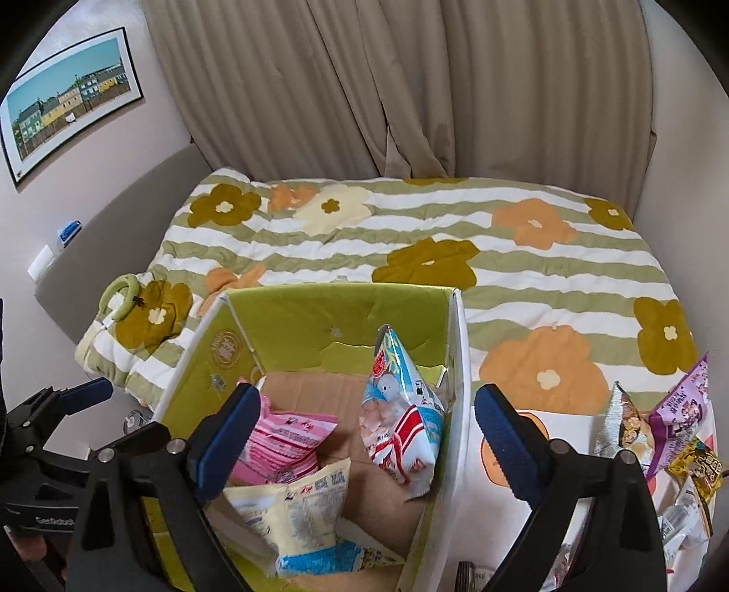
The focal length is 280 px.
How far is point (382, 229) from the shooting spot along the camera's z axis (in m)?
0.813

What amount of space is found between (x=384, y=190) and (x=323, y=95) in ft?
1.744

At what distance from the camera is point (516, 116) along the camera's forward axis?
78.5 cm

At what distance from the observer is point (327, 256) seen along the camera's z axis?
77.9cm

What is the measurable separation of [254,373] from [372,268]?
0.468 meters

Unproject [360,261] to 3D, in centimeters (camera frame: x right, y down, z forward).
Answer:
(-1.1, -12.9, 73.2)

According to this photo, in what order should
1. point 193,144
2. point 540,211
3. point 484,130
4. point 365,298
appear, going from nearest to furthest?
point 365,298 → point 540,211 → point 484,130 → point 193,144

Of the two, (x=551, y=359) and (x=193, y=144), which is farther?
(x=193, y=144)

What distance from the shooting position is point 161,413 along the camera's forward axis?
172 mm

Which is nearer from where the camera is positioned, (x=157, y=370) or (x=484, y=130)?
(x=157, y=370)

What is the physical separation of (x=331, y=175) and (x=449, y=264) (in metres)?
0.847

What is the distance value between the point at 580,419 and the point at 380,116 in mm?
1136

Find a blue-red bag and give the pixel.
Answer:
[401, 410]

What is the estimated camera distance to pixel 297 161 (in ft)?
3.894

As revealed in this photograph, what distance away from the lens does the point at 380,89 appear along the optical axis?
31.61 inches

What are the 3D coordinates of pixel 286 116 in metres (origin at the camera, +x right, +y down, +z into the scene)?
(-0.358, -0.886, 1.021)

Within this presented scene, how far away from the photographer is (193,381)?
21.5cm

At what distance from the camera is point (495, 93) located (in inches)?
29.17
